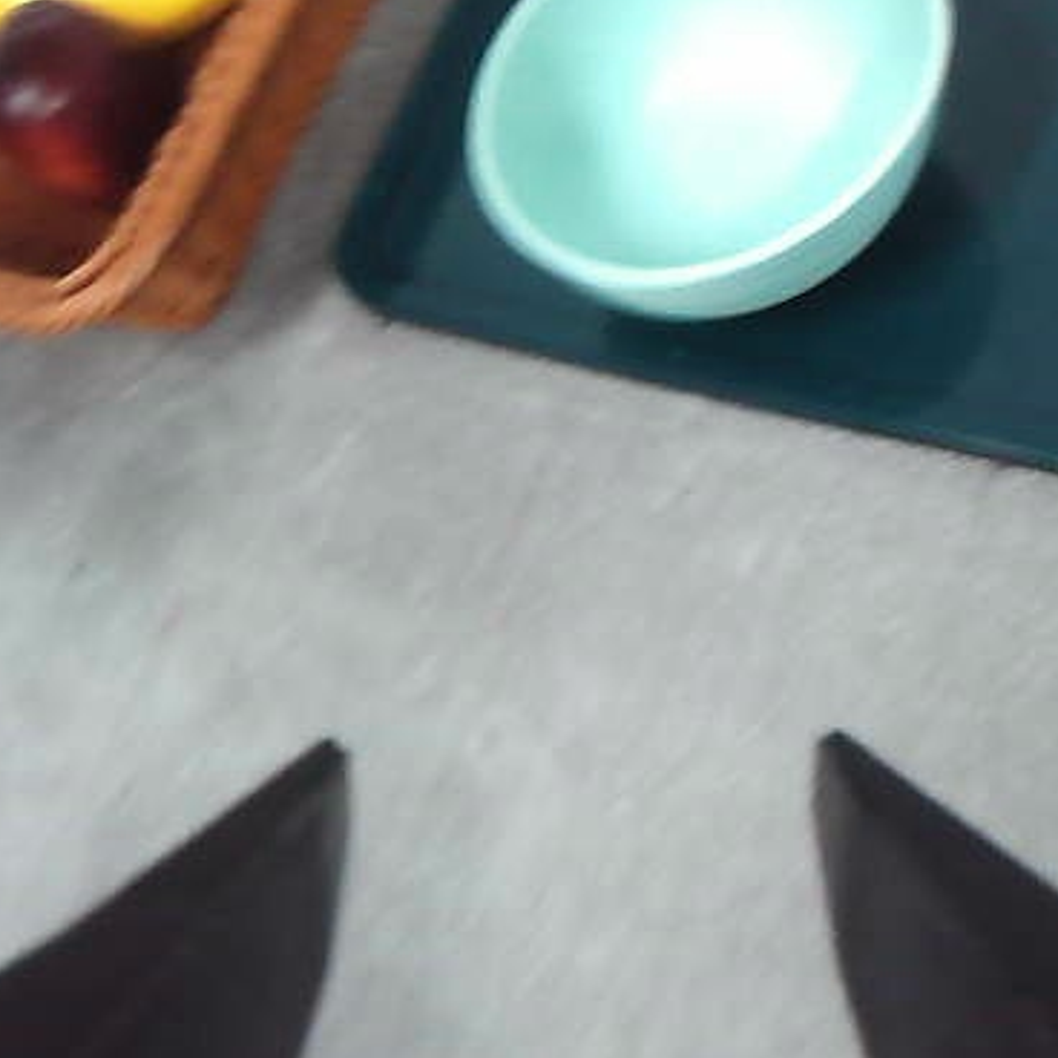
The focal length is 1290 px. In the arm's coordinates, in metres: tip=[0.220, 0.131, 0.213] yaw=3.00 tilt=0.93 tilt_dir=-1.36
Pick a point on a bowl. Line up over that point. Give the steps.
Bowl: at (714, 84)
Spot straight below the gripper: (939, 991)
Gap right in the picture ~ -0.029 m
Gap up in the picture ~ 0.242 m
Picture right, in the arm's axes = (cos(yaw), sin(yaw)) = (cos(3.00), sin(3.00)) = (-0.990, 0.141)
Picture up, in the arm's axes = (-sin(yaw), cos(yaw)) = (-0.141, -0.990)
Move = gap right * picture right + gap up * picture up = -0.029 * (-0.990, 0.141) + 0.242 * (-0.141, -0.990) = (-0.005, -0.244) m
Goal = tip + move = (0.220, 0.131) + (-0.005, -0.244) = (0.215, -0.113) m
Distance to move = sqrt((-0.005)**2 + (-0.244)**2) = 0.244 m
Lined up before moving (within 0.02 m)? 0.244 >= 0.02, so no
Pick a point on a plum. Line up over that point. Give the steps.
Plum: at (64, 96)
Spot straight below the gripper: (939, 991)
Gap right in the picture ~ -0.218 m
Gap up in the picture ~ 0.255 m
Picture right, in the arm's axes = (cos(yaw), sin(yaw)) = (cos(3.00), sin(3.00)) = (-0.990, 0.141)
Picture up, in the arm's axes = (-sin(yaw), cos(yaw)) = (-0.141, -0.990)
Move = gap right * picture right + gap up * picture up = -0.218 * (-0.990, 0.141) + 0.255 * (-0.141, -0.990) = (0.180, -0.283) m
Goal = tip + move = (0.220, 0.131) + (0.180, -0.283) = (0.400, -0.152) m
Distance to move = sqrt(0.180**2 + (-0.283)**2) = 0.335 m
Lined up before moving (within 0.02 m)? 0.335 >= 0.02, so no
